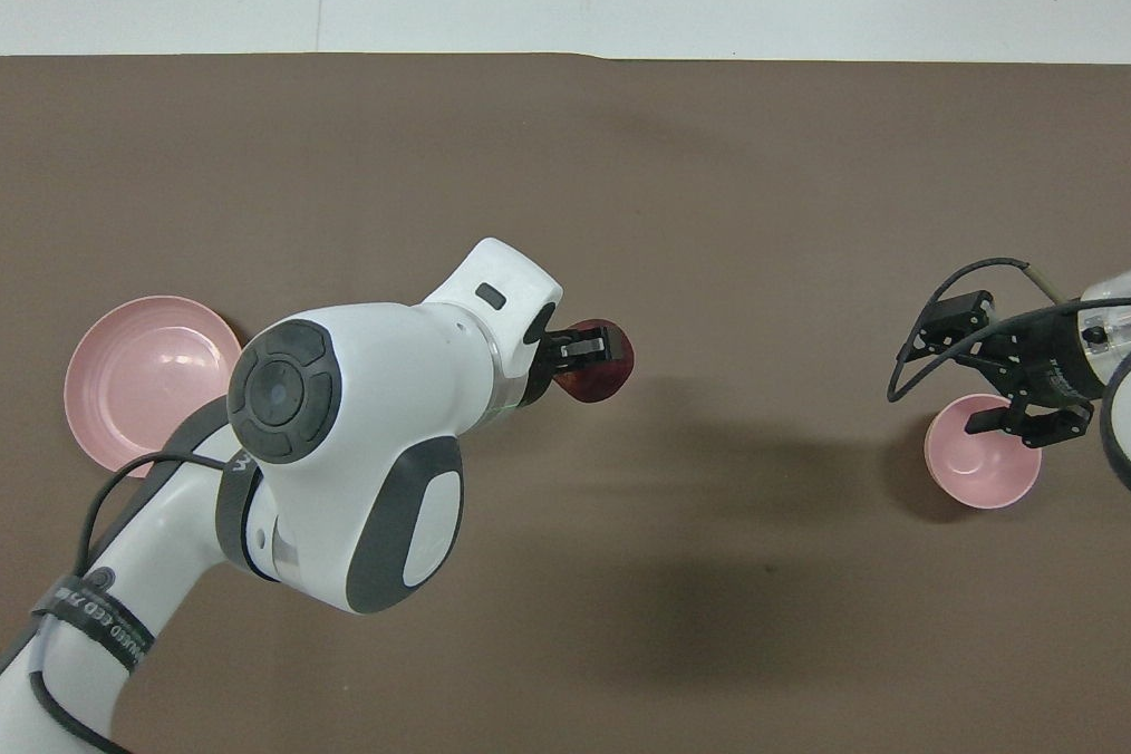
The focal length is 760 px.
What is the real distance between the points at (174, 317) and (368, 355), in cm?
61.7
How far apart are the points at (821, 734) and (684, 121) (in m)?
0.709
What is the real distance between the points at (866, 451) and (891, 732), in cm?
30.1
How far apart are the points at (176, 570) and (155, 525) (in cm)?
3.0
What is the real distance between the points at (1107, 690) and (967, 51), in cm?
75.5
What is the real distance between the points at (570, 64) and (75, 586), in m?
0.733
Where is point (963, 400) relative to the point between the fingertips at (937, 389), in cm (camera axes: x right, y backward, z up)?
9.3, -16.4, -2.0
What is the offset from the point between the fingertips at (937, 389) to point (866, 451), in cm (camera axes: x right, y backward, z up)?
-1.1, -17.9, -7.8
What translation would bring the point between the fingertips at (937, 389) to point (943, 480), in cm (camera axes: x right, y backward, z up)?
7.0, -16.4, -10.9
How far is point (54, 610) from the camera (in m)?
0.393
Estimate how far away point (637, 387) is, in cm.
87.8
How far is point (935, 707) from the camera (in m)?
0.828
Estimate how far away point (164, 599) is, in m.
0.438
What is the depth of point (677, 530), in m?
0.852
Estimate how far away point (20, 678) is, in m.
0.367
